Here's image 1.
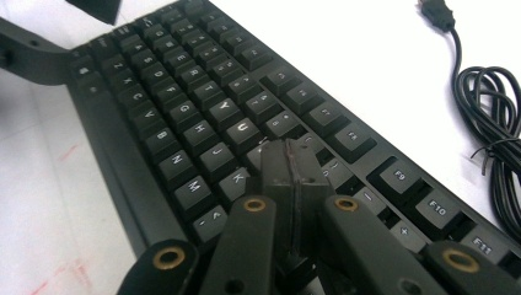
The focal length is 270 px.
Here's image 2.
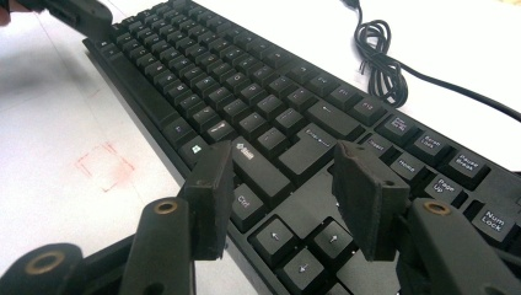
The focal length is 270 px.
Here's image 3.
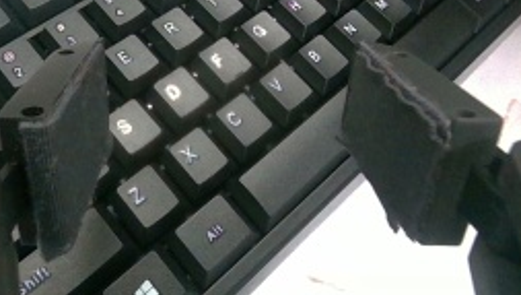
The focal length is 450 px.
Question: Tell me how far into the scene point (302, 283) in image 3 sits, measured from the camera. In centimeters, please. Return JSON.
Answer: {"estimate_cm": 14.3}

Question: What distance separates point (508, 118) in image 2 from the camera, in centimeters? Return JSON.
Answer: {"estimate_cm": 18.1}

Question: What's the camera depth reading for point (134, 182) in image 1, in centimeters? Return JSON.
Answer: {"estimate_cm": 13.3}

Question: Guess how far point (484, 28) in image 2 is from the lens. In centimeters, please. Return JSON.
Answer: {"estimate_cm": 25.3}

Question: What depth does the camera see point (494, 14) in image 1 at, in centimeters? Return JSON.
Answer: {"estimate_cm": 21.7}

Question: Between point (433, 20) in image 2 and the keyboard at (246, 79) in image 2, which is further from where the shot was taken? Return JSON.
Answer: {"estimate": "point (433, 20) in image 2"}

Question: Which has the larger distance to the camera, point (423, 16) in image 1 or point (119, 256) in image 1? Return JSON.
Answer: {"estimate": "point (423, 16) in image 1"}

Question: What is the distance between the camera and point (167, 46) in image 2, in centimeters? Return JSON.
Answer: {"estimate_cm": 24.5}

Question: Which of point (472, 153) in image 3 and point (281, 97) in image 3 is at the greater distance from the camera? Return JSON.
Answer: {"estimate": "point (281, 97) in image 3"}

